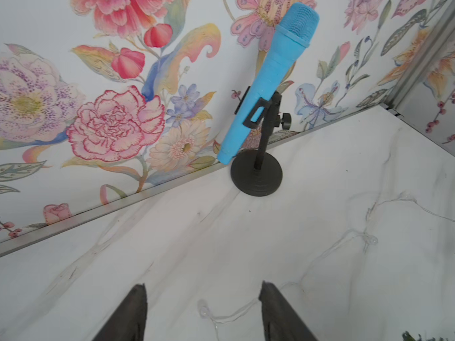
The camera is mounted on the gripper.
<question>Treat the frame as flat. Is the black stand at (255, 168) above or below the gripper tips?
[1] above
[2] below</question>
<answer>1</answer>
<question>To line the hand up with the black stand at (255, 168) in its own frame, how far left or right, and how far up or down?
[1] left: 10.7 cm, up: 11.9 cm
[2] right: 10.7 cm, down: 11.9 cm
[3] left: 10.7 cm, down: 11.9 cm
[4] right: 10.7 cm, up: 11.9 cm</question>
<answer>2</answer>
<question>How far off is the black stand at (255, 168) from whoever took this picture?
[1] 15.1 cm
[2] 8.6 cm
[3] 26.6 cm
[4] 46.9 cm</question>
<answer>4</answer>
